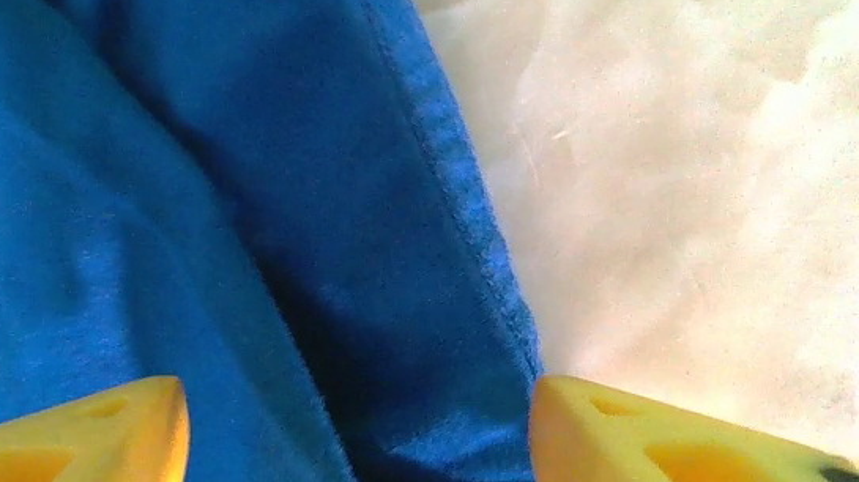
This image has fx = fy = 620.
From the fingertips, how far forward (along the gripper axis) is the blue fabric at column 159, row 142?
4.3 cm
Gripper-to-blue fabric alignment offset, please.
Left by 3.8 cm, then up by 2.5 cm
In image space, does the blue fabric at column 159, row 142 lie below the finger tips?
No
